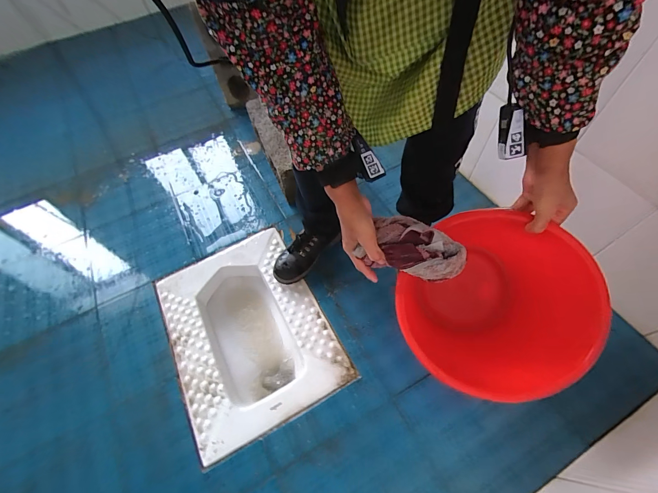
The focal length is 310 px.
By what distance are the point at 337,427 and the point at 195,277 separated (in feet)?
1.811

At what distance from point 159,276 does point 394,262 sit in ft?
2.454

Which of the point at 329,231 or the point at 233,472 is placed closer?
the point at 233,472

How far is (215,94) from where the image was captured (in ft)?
4.437

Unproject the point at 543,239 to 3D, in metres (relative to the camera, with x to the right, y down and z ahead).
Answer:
(0.347, -0.011, 0.503)

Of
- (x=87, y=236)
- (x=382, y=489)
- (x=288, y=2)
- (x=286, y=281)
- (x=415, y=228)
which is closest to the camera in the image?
(x=288, y=2)

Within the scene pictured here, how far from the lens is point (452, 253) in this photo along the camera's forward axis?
46.7 centimetres

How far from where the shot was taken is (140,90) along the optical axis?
4.905ft

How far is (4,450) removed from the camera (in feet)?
2.281

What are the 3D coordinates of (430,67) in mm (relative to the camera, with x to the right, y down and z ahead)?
(143, -254, 441)

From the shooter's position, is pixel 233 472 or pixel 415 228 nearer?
pixel 415 228

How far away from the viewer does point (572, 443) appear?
0.646m

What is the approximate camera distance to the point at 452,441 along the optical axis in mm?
659

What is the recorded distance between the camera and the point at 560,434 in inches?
25.84

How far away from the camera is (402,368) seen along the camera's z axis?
0.744 m

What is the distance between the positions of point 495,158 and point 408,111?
57.4 centimetres

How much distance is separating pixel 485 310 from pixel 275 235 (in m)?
0.601

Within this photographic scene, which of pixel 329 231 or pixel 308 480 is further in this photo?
pixel 329 231

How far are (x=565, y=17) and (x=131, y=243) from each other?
3.620ft

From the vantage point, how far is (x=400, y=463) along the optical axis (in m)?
0.645

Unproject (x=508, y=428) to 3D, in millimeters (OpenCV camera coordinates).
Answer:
(386, 391, 670)

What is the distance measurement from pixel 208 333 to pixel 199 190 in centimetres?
50.4

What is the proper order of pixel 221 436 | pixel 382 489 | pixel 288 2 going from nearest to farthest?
pixel 288 2 < pixel 382 489 < pixel 221 436
